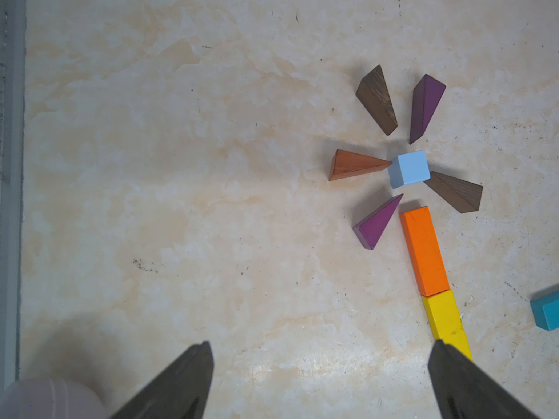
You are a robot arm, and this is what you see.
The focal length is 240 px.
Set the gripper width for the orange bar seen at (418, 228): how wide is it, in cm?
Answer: 3.3 centimeters
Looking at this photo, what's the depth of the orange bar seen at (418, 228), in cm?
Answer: 26.4 centimeters
